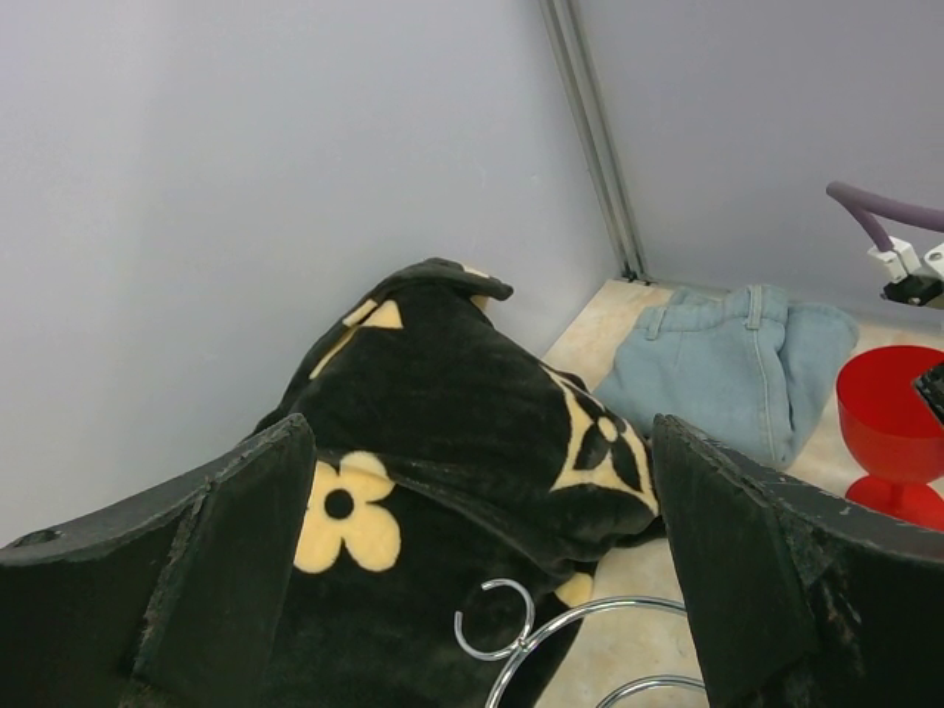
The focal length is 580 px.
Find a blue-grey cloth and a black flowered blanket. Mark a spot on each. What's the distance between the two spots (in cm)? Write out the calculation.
Blue-grey cloth: at (745, 365), depth ≈ 61.3 cm
Black flowered blanket: at (474, 465), depth ≈ 46.4 cm
Gap across the image ≈ 29.9 cm
Depth gap = 61.3 - 46.4 = 14.9 cm
Total distance = sqrt(gap across the image^2 + depth gap^2) = sqrt(29.9^2 + 14.9^2) = 33.4 cm
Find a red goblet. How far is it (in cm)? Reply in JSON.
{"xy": [893, 434], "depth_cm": 38.8}
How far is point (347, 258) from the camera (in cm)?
59.0
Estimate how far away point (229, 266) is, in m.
0.513
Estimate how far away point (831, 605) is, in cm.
7.1
